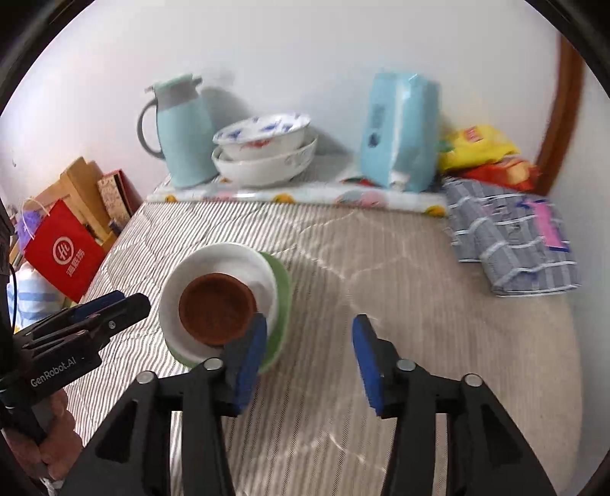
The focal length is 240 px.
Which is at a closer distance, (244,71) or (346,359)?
(346,359)

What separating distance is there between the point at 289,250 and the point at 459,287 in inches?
9.30

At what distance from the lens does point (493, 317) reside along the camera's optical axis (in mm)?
230

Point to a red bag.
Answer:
[63,253]

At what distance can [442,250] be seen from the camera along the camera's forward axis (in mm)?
300

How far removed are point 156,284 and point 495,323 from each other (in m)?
0.481

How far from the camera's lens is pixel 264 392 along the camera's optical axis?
8.20 inches

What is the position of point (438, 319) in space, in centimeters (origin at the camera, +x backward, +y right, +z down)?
(-24.0, 15.1, 7.0)

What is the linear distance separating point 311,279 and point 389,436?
0.665 feet

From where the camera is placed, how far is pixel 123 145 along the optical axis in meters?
0.492

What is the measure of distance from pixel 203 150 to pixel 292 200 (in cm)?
22.9

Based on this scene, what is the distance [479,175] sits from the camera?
0.334m

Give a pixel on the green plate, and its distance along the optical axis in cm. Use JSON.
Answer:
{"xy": [284, 290], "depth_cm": 22.8}

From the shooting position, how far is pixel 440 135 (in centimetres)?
38.0

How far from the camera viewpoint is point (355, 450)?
0.544 ft

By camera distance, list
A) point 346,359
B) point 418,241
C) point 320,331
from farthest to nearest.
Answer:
point 418,241, point 320,331, point 346,359

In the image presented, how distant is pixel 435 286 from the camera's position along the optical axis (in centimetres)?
26.7

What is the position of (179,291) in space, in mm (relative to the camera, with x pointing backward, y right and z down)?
(-210, -132, 32)

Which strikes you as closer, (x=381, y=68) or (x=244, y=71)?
(x=381, y=68)
